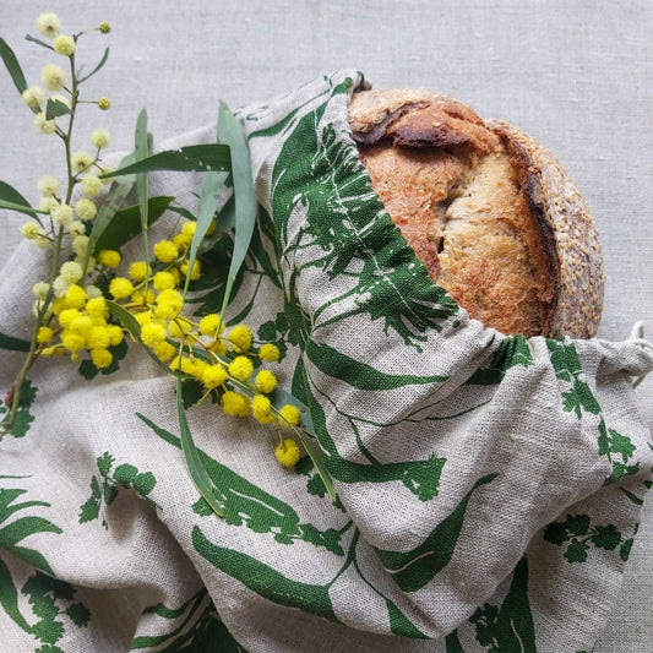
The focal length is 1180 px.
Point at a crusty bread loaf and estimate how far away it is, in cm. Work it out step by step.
Position in the image: (484, 212)
Endpoints: (366, 92), (597, 327)
Size in the image = sqrt((597 - 366)^2 + (327 - 92)^2) = 330 px
True size: about 18.5 cm
Depth = focal length * true size / size in the image = 1180 * 18.5 / 330 = 66.2 cm
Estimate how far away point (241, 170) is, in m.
0.703
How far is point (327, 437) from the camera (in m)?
0.657
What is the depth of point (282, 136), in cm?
69.1
